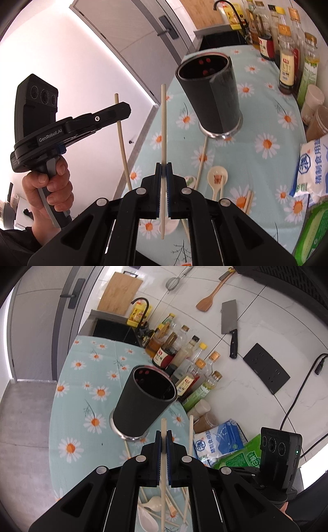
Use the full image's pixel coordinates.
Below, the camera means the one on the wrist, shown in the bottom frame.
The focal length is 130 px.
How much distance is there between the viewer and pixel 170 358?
598mm

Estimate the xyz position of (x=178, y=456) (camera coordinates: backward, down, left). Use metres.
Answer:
(-0.087, 0.039, -0.010)

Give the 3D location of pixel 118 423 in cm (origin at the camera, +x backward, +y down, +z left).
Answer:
(-29.7, 5.3, 11.5)

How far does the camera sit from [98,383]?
375 millimetres

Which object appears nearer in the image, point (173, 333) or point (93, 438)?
point (93, 438)

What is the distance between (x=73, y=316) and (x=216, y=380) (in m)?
1.197

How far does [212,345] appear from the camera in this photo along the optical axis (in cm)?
49.1

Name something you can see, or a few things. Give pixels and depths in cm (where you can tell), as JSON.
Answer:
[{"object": "green bag", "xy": [240, 458], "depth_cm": 33.4}, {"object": "pale chopstick", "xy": [163, 427]}, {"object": "sink", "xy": [115, 327], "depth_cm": 86.2}, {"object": "black utensil holder", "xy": [143, 400], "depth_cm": 22.5}, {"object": "salt bag", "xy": [221, 441], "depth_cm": 38.8}]

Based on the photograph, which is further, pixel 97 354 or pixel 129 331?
pixel 129 331

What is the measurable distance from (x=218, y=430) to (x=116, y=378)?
410mm

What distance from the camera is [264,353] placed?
30.7cm

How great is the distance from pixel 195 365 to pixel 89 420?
1.274 feet

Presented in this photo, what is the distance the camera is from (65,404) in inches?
10.50

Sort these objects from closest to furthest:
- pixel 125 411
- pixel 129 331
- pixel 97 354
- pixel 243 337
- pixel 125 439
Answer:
pixel 125 411
pixel 125 439
pixel 243 337
pixel 97 354
pixel 129 331

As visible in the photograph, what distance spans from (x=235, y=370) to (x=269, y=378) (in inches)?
5.39

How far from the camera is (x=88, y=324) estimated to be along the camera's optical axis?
60.3 cm

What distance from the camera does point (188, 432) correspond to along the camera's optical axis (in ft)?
1.493

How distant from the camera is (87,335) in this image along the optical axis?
0.516m
